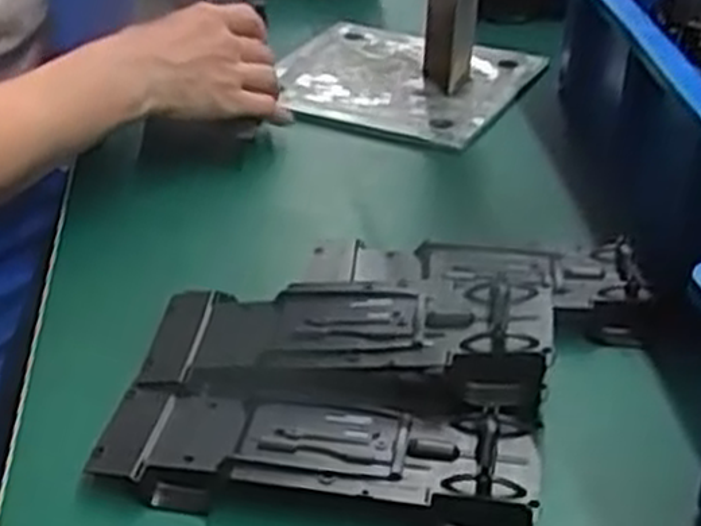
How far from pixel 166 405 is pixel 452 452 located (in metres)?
0.137

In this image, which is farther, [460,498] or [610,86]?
[610,86]

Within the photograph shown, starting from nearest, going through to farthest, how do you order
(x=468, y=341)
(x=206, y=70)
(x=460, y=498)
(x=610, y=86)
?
(x=460, y=498) → (x=468, y=341) → (x=206, y=70) → (x=610, y=86)

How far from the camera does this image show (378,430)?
1.554 feet

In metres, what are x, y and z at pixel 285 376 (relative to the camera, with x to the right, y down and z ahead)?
(-0.031, 0.055, 0.507)

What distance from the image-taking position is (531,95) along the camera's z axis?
92.0 cm

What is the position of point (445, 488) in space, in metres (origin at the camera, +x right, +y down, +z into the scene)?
(0.040, 0.094, 0.443)

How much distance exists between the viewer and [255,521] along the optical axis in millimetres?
447

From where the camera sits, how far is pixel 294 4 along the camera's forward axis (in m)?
1.213

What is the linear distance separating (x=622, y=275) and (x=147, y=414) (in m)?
0.270

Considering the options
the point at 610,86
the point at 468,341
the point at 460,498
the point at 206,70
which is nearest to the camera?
the point at 460,498

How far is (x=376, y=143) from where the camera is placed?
0.813 metres

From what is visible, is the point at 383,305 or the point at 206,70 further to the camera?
the point at 206,70

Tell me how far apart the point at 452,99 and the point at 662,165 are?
17.5cm

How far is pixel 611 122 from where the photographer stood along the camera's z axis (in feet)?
2.800

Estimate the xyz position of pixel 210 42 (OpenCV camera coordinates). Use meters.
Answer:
(-0.094, -0.146, 0.732)

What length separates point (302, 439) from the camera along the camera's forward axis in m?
0.467

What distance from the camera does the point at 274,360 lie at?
51.1 cm

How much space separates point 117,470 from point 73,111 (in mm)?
270

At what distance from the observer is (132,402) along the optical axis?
0.504 meters

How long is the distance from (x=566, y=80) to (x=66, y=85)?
1.452ft

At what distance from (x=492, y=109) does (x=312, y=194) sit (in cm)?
20.0

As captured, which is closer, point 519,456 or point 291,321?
point 519,456
